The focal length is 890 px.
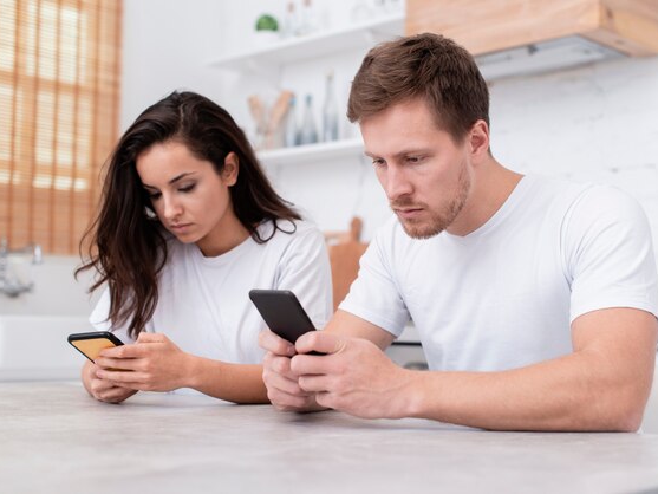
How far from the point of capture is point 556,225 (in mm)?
1510

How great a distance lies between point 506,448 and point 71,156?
330 centimetres

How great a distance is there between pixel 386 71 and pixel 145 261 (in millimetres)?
893

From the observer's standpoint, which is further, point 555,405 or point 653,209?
point 653,209

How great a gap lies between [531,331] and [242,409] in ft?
1.68

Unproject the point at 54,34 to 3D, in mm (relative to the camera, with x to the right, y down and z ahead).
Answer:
(-1197, -926, 3889)

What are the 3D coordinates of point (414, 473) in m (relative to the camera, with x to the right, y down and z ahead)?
(0.08, 0.20, 0.80)

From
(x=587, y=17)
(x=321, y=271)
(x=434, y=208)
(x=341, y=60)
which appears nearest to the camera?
(x=434, y=208)

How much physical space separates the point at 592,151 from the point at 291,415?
1.92m

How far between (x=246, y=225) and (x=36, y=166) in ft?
6.63

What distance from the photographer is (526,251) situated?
1.54m

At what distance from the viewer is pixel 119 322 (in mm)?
2041

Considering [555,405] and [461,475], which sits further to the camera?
[555,405]

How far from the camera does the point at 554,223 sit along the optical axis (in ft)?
4.97

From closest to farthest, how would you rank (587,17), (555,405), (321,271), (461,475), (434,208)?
1. (461,475)
2. (555,405)
3. (434,208)
4. (321,271)
5. (587,17)

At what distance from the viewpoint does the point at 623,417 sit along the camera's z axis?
46.8 inches

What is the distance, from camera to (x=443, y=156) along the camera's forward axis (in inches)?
57.6

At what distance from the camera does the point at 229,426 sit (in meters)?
1.18

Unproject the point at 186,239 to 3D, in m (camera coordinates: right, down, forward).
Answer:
(-0.33, -0.02, 2.04)

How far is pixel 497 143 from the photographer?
3.19m

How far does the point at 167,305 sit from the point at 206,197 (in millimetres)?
286

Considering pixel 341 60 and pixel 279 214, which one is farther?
pixel 341 60

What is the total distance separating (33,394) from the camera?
5.30 ft
